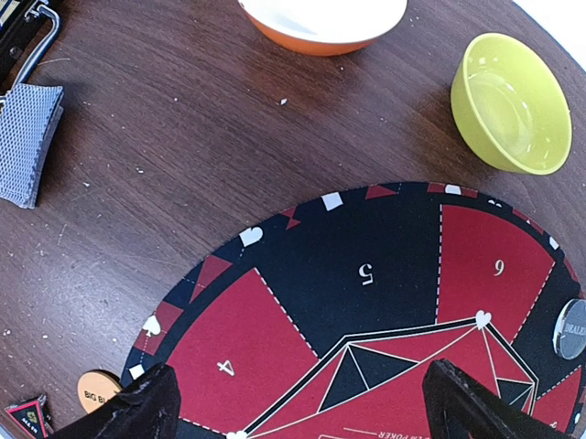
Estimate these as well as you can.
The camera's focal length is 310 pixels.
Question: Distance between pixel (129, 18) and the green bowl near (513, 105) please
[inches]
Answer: About 13.5 in.

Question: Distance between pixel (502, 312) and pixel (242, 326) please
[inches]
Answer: About 8.0 in.

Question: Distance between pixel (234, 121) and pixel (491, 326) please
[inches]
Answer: About 9.9 in.

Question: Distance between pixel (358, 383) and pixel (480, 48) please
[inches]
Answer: About 10.2 in.

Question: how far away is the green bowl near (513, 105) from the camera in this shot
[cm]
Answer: About 21.1 cm.

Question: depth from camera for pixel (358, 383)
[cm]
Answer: About 19.6 cm.

